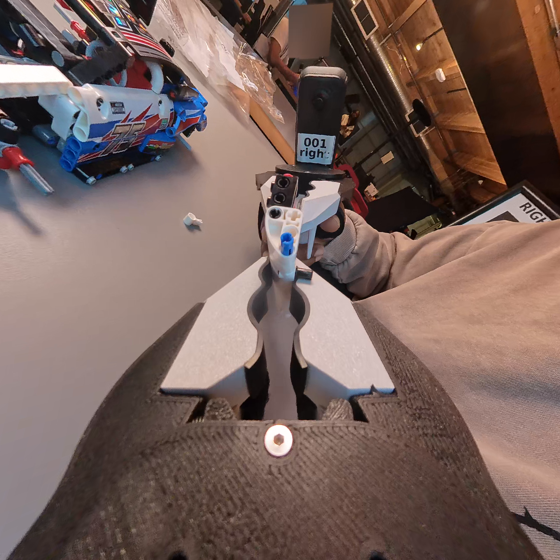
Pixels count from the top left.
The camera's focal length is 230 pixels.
the black connector at (x=283, y=191) depth (from camera) = 10.3 centimeters.
more remote of the blue pin at (x=286, y=241) and the spot at pixel (x=100, y=120) = The spot at pixel (x=100, y=120).
distance camera to the spot at pixel (x=415, y=258) = 36.8 centimeters.
3D distance between the black connector at (x=283, y=191) and the blue pin at (x=286, y=241) = 2.6 centimeters.
camera range to the spot at pixel (x=389, y=428) = 5.6 centimeters.
